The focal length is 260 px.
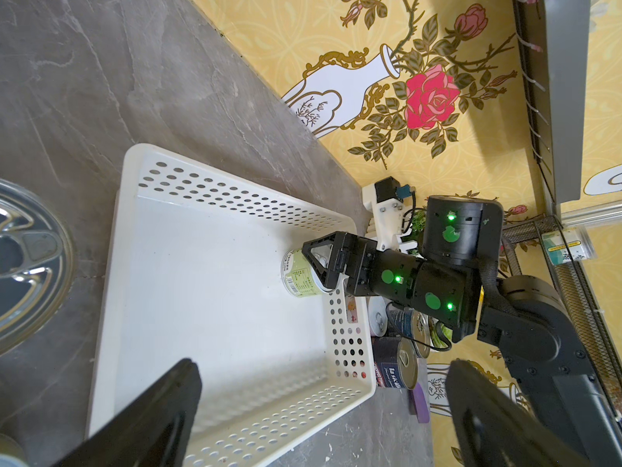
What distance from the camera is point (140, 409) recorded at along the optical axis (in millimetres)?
74

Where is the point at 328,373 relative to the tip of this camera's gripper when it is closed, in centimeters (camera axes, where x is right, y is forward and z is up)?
(2.7, 34.3, -17.0)

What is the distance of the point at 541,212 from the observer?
2.411 feet

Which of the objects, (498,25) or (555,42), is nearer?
(555,42)

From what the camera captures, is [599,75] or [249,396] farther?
[599,75]

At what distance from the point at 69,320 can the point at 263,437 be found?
0.668ft

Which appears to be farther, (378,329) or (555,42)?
(378,329)

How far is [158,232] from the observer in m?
0.287

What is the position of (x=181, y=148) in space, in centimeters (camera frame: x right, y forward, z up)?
(-16.2, 32.9, 10.0)

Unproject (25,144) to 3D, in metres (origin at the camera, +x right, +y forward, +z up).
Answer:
(-0.239, 0.223, 0.070)

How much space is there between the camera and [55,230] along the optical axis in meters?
0.144

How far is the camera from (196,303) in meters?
0.301

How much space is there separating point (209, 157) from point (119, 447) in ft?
1.120

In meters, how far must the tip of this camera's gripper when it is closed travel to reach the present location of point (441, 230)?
0.211

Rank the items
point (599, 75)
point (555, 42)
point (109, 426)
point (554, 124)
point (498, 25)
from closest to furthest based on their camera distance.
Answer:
point (109, 426)
point (555, 42)
point (554, 124)
point (498, 25)
point (599, 75)

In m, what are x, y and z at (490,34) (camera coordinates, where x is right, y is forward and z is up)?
(0.291, 0.403, 0.302)

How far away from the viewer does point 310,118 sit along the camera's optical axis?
0.572 m

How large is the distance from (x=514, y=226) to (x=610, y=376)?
362 mm

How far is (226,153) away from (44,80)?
18.6cm

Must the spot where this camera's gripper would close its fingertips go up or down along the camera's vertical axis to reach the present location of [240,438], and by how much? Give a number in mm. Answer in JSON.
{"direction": "down", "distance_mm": 147}

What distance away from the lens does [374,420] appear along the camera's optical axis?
0.507 meters

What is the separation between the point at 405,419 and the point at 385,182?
0.539 metres

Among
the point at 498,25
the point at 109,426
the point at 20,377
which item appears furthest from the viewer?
the point at 498,25

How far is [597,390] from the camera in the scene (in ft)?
0.665

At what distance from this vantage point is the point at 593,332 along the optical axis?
1.944 ft

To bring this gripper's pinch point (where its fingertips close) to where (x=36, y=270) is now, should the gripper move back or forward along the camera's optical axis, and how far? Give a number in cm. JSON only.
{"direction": "forward", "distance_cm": 4.0}

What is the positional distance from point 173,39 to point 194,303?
33.1 cm
